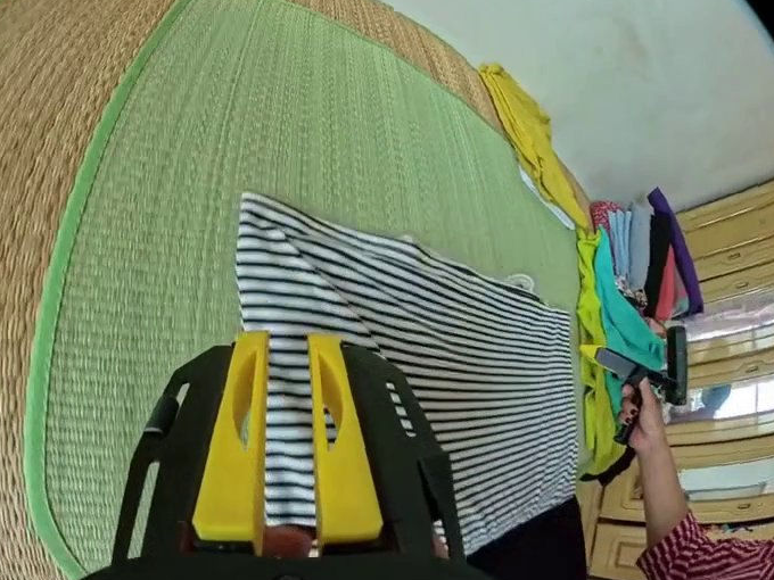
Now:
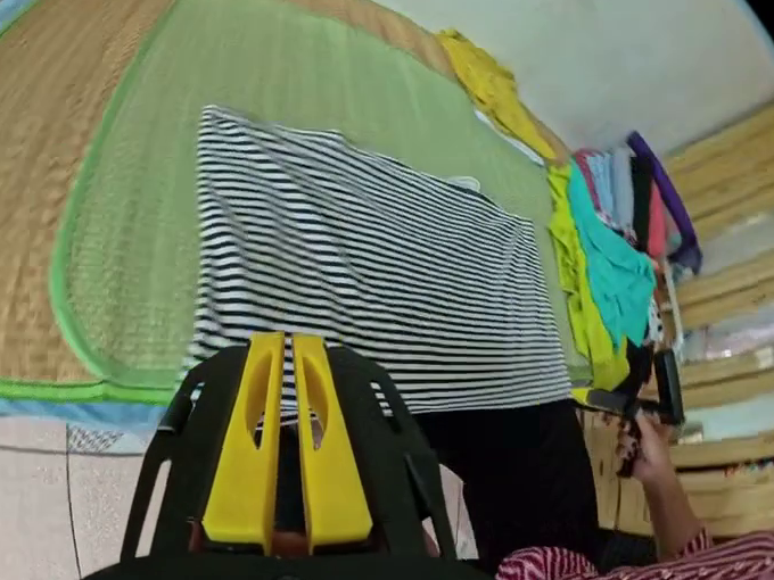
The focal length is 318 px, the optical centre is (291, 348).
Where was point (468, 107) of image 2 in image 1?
[515, 168]
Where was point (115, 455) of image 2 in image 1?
hidden
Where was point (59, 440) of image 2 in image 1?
hidden
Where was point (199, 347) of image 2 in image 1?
out of view
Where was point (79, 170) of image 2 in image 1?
[51, 319]
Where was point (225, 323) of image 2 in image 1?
hidden
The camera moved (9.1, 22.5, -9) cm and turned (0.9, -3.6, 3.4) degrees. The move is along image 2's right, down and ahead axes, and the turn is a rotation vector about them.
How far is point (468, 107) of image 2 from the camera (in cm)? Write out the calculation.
Same point in image 1: (515, 168)
Lens distortion: too large to triangulate
Depth by eye ≈ 76.8 cm
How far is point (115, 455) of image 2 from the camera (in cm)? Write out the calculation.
Same point in image 1: hidden, so can't triangulate
Depth by eye ≈ 94.6 cm
